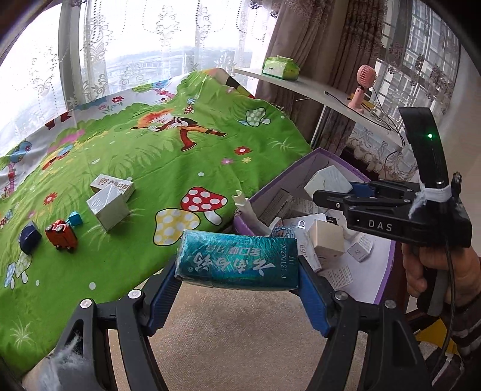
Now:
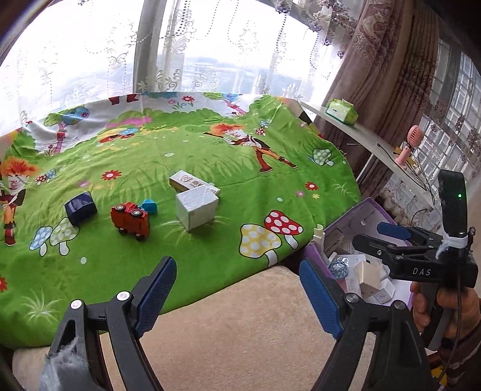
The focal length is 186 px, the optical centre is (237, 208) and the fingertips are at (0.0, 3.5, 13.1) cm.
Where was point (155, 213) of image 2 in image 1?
[81, 223]
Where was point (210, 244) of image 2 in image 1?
[127, 240]
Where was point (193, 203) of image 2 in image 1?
[99, 204]
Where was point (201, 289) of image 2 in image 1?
[120, 287]
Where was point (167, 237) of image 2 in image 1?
[91, 243]
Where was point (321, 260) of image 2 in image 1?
[250, 231]
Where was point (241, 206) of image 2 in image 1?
[157, 193]
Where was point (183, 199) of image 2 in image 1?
[92, 203]
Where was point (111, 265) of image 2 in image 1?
[56, 280]
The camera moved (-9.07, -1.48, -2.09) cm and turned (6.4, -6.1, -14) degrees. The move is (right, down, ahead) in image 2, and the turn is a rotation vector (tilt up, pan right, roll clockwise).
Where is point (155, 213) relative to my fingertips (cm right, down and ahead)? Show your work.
Match in image 1: (81, 223)
Lens distortion: too large to triangulate
Depth by eye ≈ 24.3 cm
Right of the camera ≈ -11.5 cm
Down from the camera ≈ 0.7 cm
Offset = (right, down, depth) - fingertips = (-11.5, 0.7, 24.3) - (0.0, 3.5, 13.1) = (-11.5, -2.8, 11.2) cm
Is that point where the fingertips would close? no
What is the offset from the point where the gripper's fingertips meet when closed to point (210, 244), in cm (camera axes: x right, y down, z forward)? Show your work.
Match in image 1: (127, 240)
Lens distortion: too large to triangulate
Depth by eye ≈ 23.0 cm
Right of the camera ≈ -3.3 cm
Down from the camera ≈ 4.6 cm
Offset = (right, down, depth) - fingertips = (-3.3, 4.6, 23.0) - (0.0, 3.5, 13.1) = (-3.3, 1.1, 9.9) cm
Is that point where the fingertips would close? no
